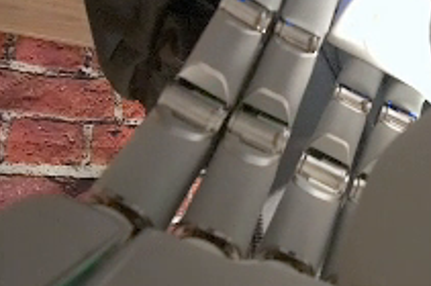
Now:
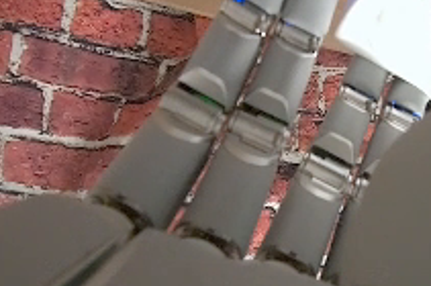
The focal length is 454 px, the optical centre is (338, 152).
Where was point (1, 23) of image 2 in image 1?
out of view
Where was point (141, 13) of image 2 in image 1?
out of view
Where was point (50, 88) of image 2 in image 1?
out of view
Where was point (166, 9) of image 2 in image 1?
out of view
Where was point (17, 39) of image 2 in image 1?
out of view
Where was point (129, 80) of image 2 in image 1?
out of view
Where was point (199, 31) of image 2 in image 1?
out of view
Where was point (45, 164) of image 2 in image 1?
out of view
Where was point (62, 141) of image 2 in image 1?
out of view
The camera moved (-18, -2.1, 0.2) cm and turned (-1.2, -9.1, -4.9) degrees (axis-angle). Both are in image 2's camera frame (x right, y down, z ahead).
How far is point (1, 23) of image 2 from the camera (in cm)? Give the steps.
Same point in image 1: out of view, so can't triangulate
Estimated depth ≈ 61.4 cm
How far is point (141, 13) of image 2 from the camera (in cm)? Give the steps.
Same point in image 1: out of view, so can't triangulate
Estimated depth ≈ 67.7 cm
